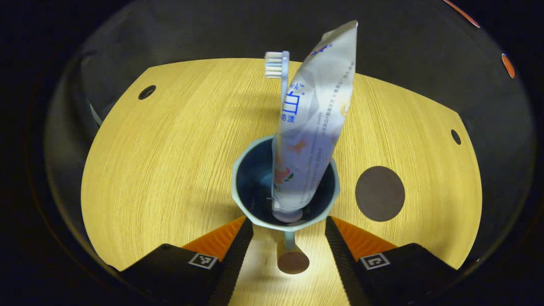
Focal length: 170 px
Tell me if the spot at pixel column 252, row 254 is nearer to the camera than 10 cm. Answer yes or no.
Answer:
no
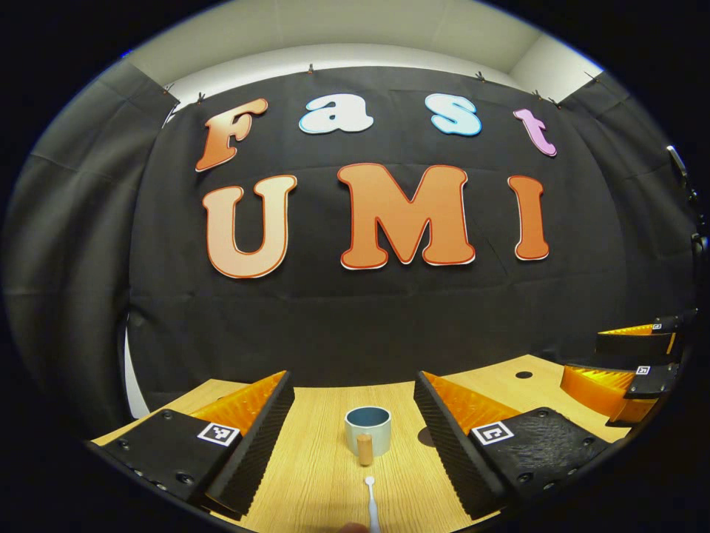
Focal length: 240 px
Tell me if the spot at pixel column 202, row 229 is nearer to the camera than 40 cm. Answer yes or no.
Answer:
no
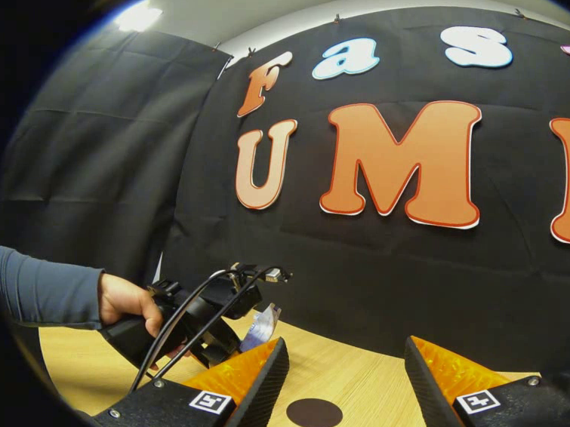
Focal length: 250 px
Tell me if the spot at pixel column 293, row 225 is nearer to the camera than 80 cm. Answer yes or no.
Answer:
yes
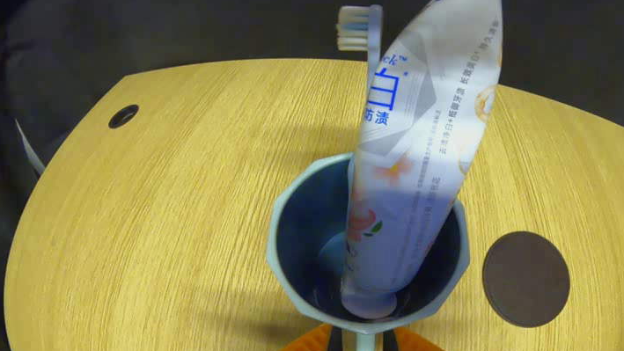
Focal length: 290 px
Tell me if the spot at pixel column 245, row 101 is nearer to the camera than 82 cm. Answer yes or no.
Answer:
yes
